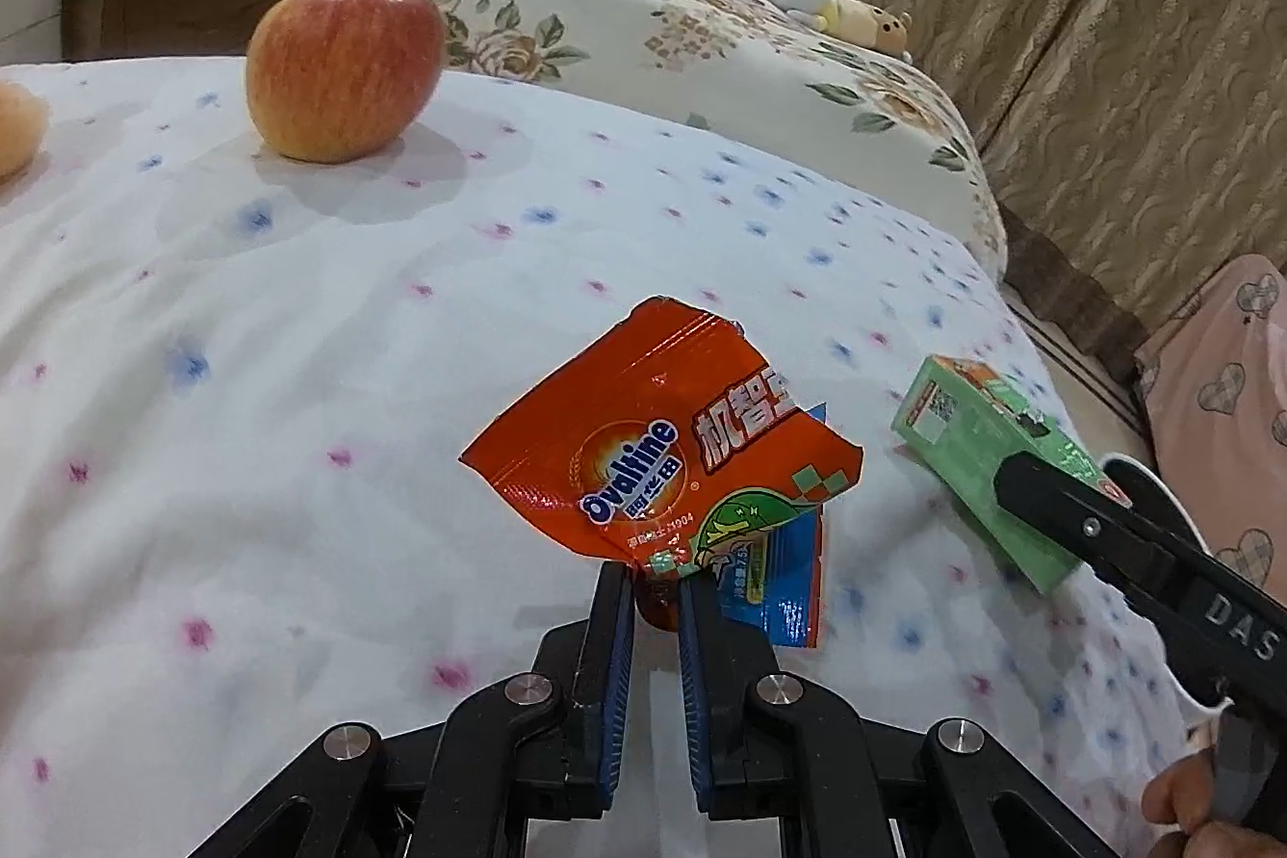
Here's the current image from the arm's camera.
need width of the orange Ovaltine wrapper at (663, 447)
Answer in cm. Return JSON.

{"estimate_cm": 5.1}

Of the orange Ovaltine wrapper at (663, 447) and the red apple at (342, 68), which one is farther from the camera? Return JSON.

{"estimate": "red apple"}

